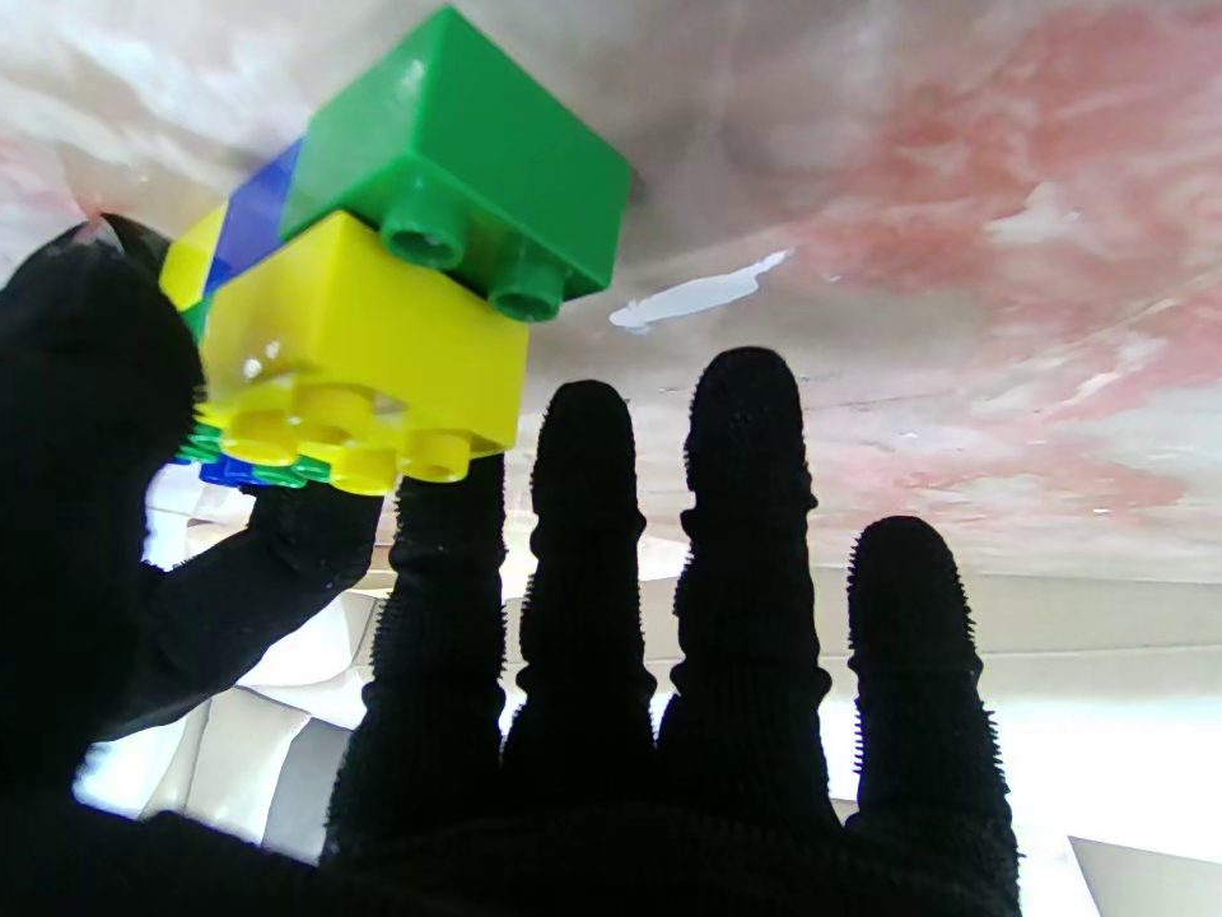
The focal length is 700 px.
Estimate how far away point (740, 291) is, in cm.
13.3
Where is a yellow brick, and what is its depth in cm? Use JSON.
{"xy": [367, 361], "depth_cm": 8.4}
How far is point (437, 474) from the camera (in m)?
0.11
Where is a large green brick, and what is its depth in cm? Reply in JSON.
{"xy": [446, 150], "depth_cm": 7.8}
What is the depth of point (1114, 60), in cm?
7.4
